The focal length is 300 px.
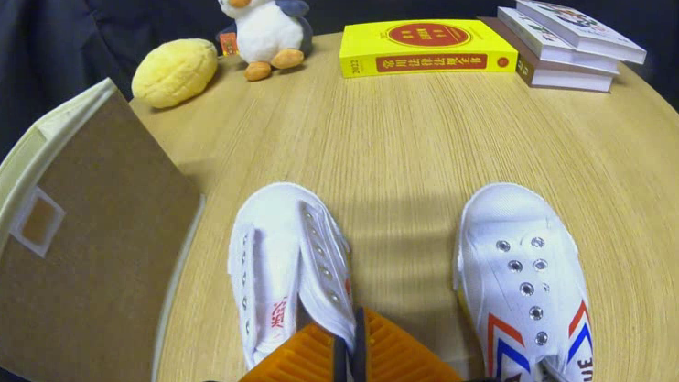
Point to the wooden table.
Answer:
[412, 133]

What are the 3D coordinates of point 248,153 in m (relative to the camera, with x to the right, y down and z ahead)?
(-0.106, -0.050, 0.338)

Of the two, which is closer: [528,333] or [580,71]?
[528,333]

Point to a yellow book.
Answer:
(425, 48)

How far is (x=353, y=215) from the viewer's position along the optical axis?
252 mm

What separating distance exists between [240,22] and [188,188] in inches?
13.70

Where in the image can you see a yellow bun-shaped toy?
[174,71]

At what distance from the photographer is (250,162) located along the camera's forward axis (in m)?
0.325

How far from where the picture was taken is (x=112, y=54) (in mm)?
702

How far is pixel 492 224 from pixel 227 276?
21.1 centimetres

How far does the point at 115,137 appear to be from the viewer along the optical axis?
0.599ft

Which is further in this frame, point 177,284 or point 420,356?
point 177,284

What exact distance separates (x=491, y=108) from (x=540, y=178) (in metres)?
0.123

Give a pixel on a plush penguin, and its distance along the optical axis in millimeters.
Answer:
(264, 27), 406 millimeters

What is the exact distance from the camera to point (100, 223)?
165mm

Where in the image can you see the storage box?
[91, 252]

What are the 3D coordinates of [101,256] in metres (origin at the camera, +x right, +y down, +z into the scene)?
(-0.172, 0.053, 0.161)

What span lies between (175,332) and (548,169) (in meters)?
0.384

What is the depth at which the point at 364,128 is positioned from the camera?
324 mm

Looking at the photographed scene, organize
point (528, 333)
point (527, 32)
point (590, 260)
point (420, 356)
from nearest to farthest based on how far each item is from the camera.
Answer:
point (420, 356) < point (528, 333) < point (590, 260) < point (527, 32)

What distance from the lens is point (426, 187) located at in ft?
0.844

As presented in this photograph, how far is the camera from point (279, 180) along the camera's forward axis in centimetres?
29.7
